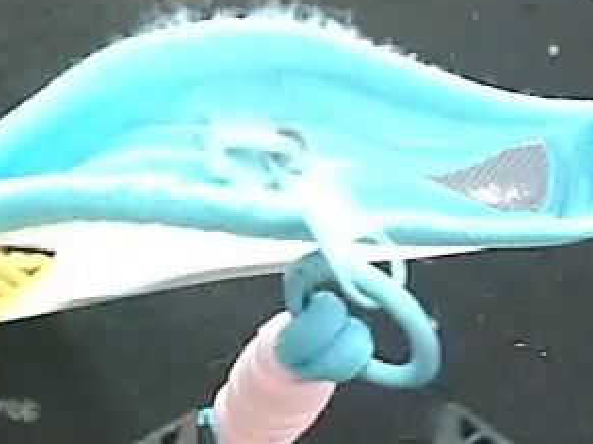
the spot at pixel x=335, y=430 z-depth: 29.8 centimeters
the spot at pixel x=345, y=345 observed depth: 14.9 centimeters
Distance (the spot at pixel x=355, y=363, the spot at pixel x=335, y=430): 15.5 centimeters
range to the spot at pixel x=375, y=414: 30.4 centimeters
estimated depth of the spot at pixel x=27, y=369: 28.7 centimeters
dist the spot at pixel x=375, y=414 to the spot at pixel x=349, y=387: 1.3 centimeters
